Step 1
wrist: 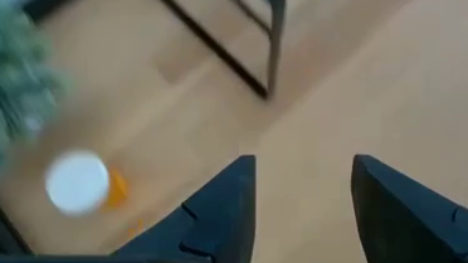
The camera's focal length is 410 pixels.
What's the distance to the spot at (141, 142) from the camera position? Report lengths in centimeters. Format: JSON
{"value_cm": 39.4}
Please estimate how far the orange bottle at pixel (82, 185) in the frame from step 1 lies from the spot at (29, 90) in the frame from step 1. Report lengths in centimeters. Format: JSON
{"value_cm": 7.9}
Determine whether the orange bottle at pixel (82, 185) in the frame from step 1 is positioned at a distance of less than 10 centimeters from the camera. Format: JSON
{"value": false}
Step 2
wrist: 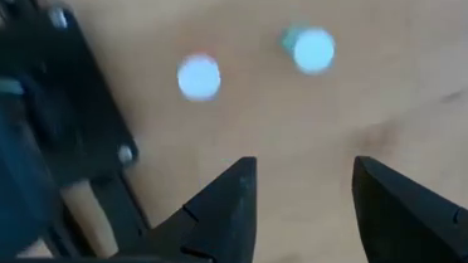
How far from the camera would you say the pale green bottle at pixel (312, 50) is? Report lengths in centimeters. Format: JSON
{"value_cm": 25.5}
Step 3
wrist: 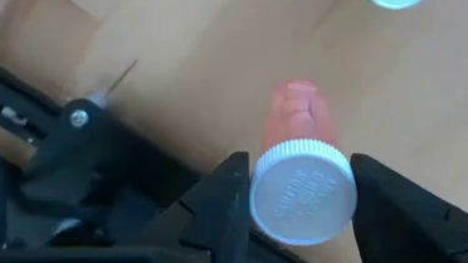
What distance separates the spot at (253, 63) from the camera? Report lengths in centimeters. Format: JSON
{"value_cm": 23.1}
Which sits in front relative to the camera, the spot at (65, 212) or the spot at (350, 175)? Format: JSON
{"value": "spot at (350, 175)"}
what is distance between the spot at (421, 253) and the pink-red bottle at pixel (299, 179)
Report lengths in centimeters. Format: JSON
{"value_cm": 3.3}
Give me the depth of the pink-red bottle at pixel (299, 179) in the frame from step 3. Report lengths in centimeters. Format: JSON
{"value_cm": 9.3}
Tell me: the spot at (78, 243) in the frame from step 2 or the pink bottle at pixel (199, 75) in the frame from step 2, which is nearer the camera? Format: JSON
{"value": "pink bottle at pixel (199, 75) in the frame from step 2"}
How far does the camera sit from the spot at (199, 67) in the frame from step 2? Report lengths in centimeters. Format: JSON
{"value_cm": 25.8}
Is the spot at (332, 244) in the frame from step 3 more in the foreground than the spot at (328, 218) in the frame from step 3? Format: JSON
{"value": false}
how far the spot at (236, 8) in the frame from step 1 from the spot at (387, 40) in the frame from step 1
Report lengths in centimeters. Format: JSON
{"value_cm": 16.0}
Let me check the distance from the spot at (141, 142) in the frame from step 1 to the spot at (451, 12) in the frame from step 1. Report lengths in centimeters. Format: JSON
{"value_cm": 34.8}
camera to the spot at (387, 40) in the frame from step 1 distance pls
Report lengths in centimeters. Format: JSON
{"value_cm": 40.8}
